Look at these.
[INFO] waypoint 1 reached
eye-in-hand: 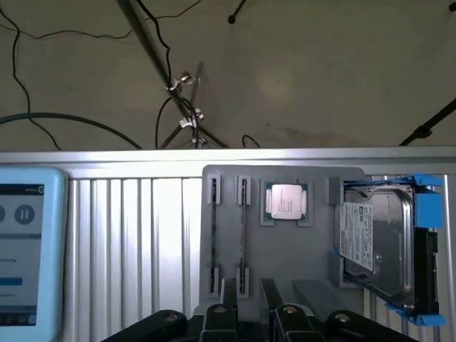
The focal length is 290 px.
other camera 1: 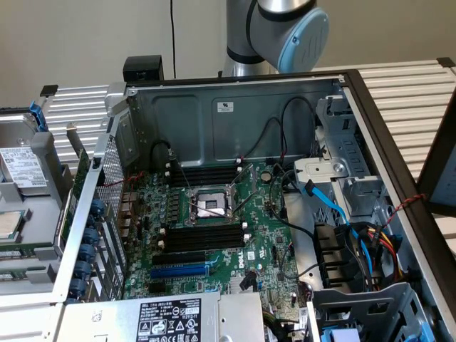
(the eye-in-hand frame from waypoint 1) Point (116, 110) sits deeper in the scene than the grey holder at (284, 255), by 86 centimetres.
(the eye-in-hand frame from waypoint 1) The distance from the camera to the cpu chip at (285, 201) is 36 centimetres.
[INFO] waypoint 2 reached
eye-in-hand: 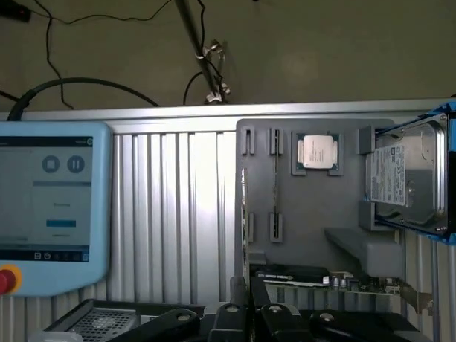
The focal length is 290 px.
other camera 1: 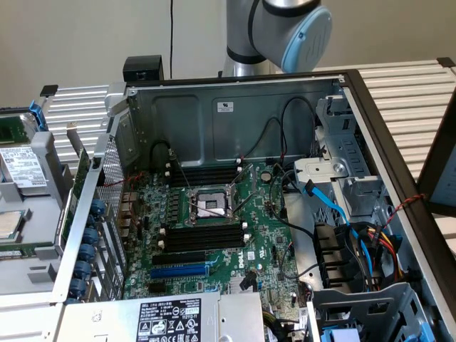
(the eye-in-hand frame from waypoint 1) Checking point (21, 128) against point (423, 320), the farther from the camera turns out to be point (21, 128).
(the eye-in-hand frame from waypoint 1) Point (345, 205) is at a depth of 33 centimetres.
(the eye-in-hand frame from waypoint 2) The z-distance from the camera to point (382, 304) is 38 centimetres.
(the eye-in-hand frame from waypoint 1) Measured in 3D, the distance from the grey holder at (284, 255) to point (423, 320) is 17 centimetres.
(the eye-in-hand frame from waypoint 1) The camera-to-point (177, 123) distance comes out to 122 centimetres.
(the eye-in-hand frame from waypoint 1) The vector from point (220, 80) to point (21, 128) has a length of 87 centimetres.
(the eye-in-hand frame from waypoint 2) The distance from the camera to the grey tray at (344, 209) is 38 centimetres.
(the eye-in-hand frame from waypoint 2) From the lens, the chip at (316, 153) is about 37 centimetres away.
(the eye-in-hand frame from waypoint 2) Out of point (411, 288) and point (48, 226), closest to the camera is point (411, 288).
